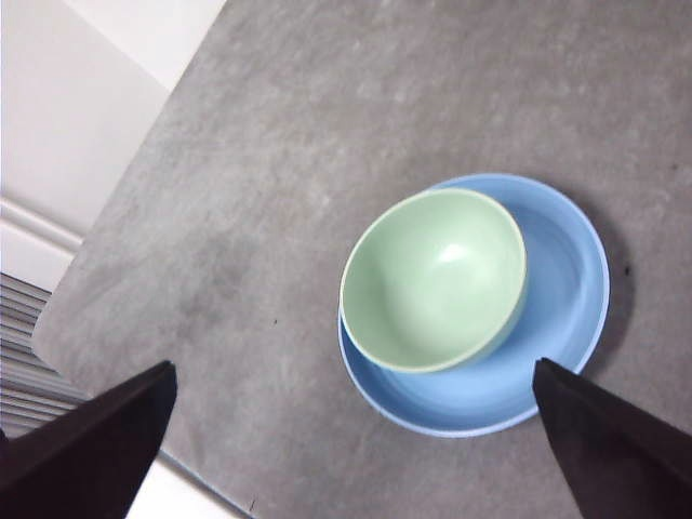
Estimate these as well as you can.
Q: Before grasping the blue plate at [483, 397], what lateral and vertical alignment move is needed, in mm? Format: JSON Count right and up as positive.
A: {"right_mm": 85, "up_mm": -132}
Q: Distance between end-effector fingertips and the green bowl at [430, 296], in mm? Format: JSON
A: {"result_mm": 267}
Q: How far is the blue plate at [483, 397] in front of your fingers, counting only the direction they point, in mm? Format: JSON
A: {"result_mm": 166}
